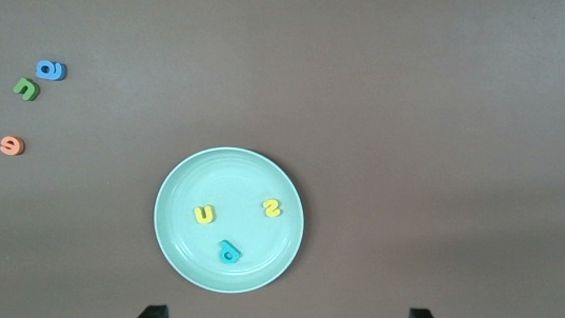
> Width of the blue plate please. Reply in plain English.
Best guess: 20.0 cm.
